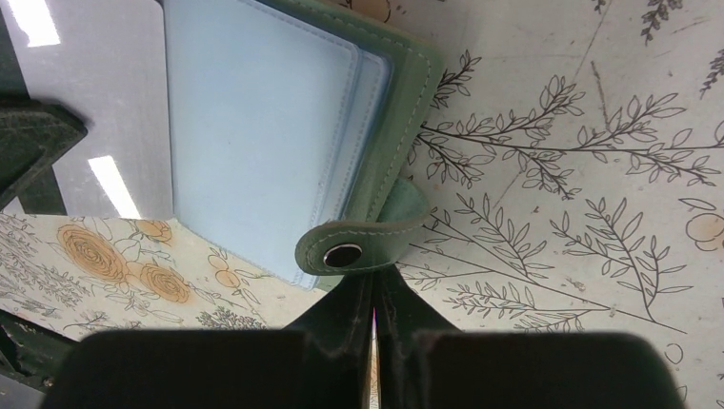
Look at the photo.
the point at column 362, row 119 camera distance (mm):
106
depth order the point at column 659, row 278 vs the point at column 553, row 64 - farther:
point at column 659, row 278
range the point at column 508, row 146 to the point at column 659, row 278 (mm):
63
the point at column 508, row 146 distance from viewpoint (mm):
111
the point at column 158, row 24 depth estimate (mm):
112
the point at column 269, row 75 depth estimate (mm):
109
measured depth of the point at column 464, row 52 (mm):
100
